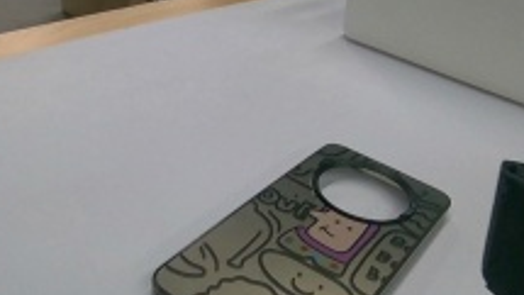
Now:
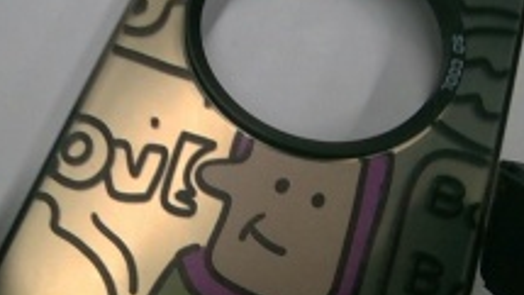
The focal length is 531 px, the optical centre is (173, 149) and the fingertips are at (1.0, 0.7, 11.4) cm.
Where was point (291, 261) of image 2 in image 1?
[335, 239]
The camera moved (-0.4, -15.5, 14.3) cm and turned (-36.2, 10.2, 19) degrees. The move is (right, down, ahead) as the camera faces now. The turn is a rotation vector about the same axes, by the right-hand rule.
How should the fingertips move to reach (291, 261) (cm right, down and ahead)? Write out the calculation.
Match in image 1: (335, 239)
Lens distortion: small
Without the rotation = (335, 239) rotated by (36.2, -10.2, -19) degrees = (210, -158)
Shift in y = -158 − 261 = -419 px
Pixels from centre = -158 − 149 = -307 px
Depth = (focal length × move down − pixels from centre × move ahead) / shift = (531 × (-15.5) − (-307) × 14.3) / (-419) = (-8230.5 − (-4390.1)) / (-419) = -3840.4 / (-419) = 9.2 cm
Right of the camera = (x − centre x) × depth / focal length = (291 − 173) × 9.2 / 531 = 2.0 cm
Down from the camera = (y − centre y) × depth / focal length = (261 − 149) × 9.2 / 531 = 1.9 cm
From the fingertips = (right, down, depth) − fingertips = (2.0, 1.9, 9.2) − (1.0, 0.7, 11.4) = (1.0, 1.2, -2.2) cm
If I closed now, would that point be between the fingertips? yes
